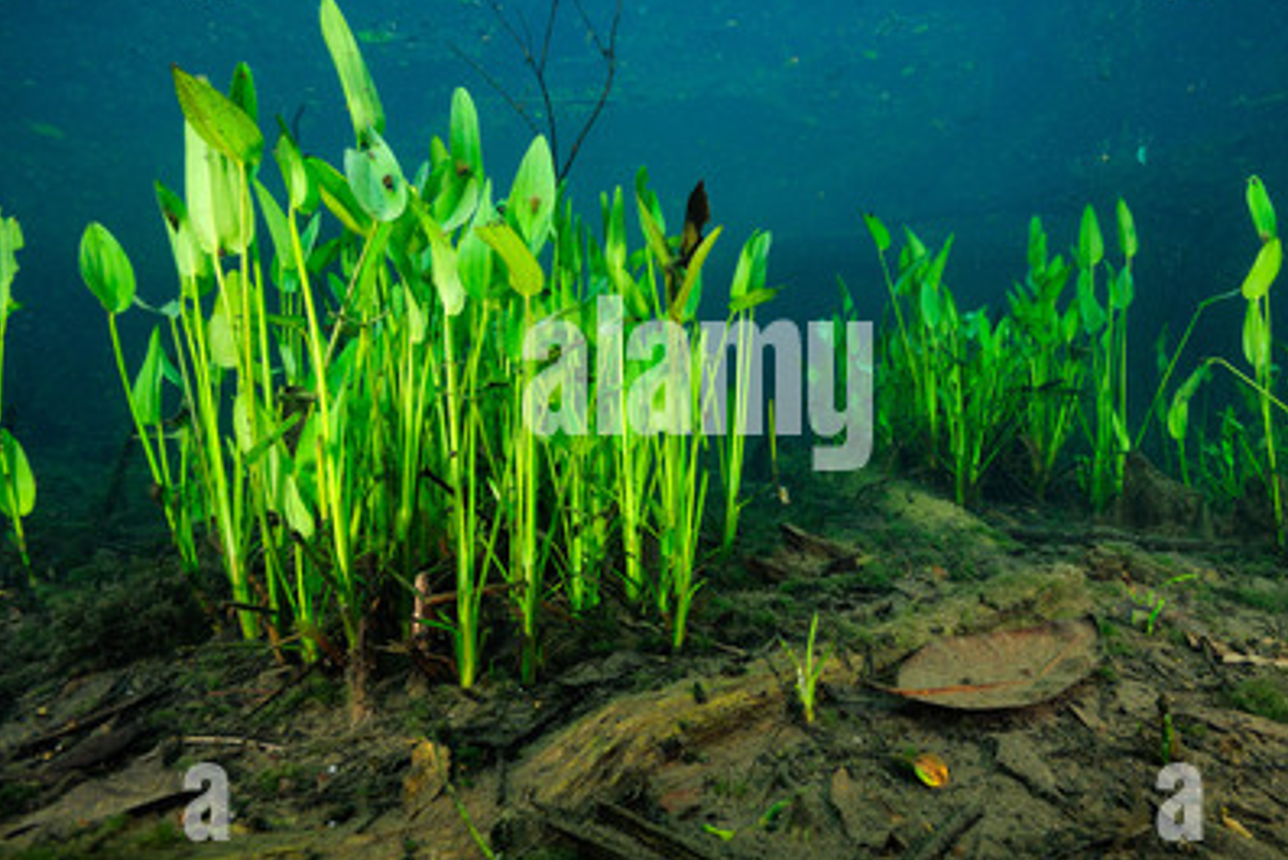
**Question:** Does the cluster of green plants at pixel [420, 381] measure less than 30 cm from side to side?
**Answer:** No

**Question:** I want to know how far the cluster of green plants at pixel [420, 381] is from the camera.
**Answer:** 67.5 cm

